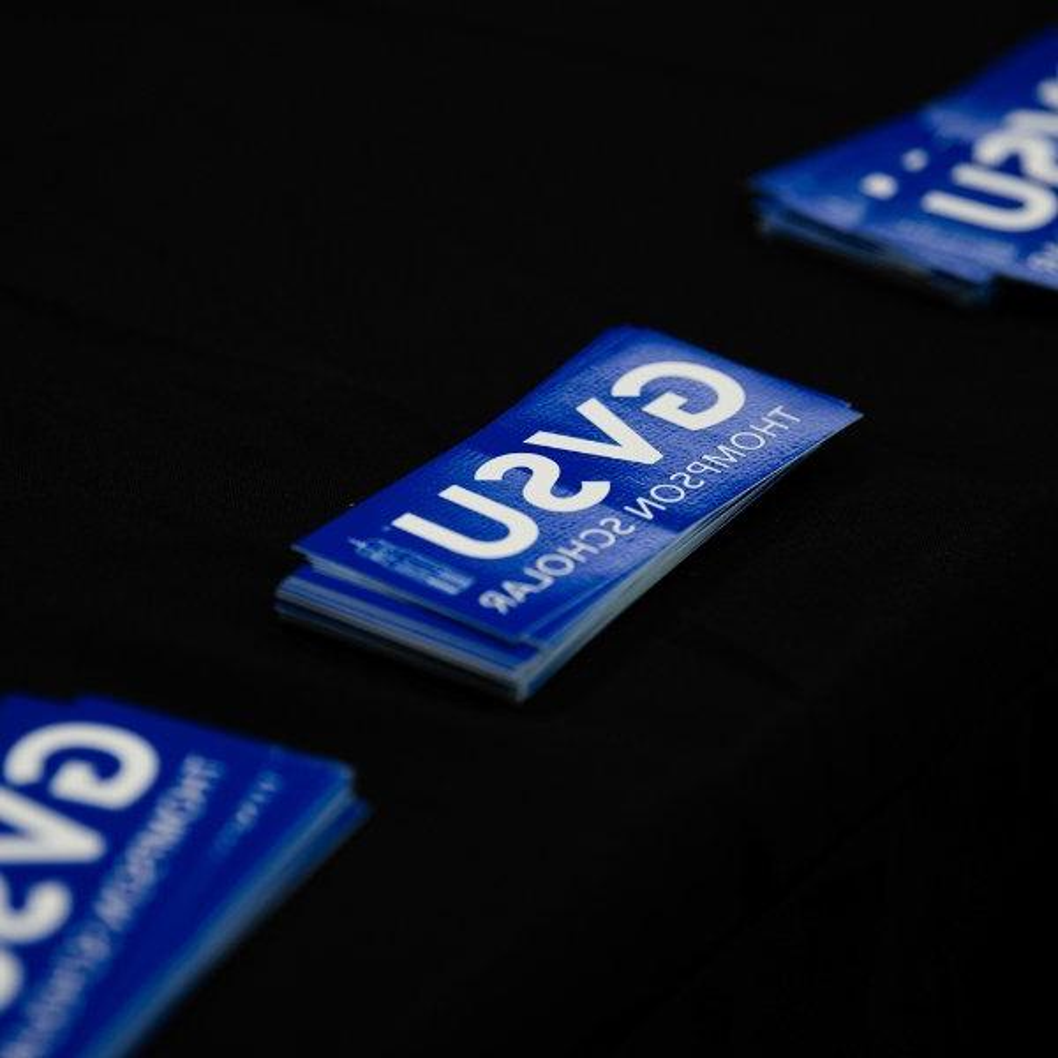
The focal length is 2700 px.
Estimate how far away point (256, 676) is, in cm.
50.7
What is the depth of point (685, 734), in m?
0.49
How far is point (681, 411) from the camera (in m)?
0.56
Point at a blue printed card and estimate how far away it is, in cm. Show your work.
Location: (558, 506)
Endpoints: (320, 628), (796, 385)
Span in the image = √((796 - 320)² + (628 - 385)²) = 534 px
Physical span ≈ 10.5 cm
Depth = focal length × physical span / span in the image = 2700 × 10.5 / 534 = 53.1 cm
